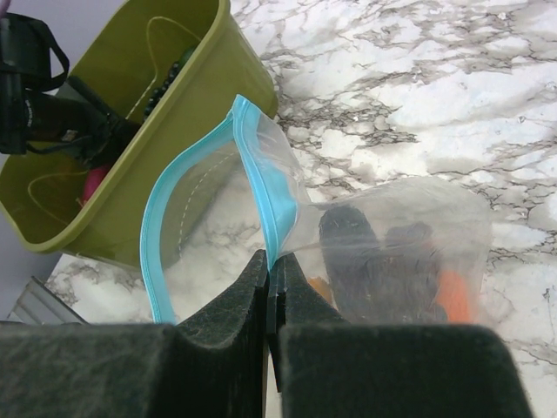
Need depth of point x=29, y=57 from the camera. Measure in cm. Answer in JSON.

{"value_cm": 39.0}

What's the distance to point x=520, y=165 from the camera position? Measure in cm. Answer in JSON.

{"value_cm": 35.4}

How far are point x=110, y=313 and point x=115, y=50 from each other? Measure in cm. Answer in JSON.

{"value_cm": 40.6}

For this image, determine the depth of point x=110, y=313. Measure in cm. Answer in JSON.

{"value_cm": 56.2}

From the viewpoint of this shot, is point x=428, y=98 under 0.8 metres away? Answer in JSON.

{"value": true}

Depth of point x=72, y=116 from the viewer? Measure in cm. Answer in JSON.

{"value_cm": 46.1}

